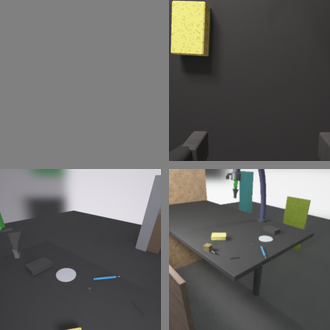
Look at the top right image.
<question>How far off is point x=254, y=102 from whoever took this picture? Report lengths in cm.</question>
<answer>36.3 centimeters.</answer>
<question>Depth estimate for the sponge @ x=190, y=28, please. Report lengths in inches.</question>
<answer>13.3 inches.</answer>
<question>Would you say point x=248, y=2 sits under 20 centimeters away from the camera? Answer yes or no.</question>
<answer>No.</answer>
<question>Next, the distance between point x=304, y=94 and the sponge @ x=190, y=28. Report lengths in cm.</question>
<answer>23.6 centimeters.</answer>
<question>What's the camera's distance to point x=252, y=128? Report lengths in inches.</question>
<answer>14.5 inches.</answer>
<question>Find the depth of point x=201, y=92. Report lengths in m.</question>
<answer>0.377 meters.</answer>
